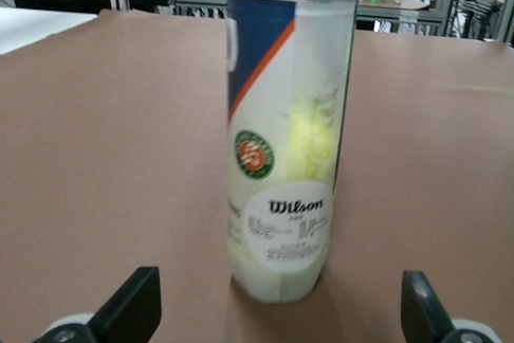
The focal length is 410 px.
can pixel ... (286, 124)
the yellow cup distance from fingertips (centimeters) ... no yellow cup in view
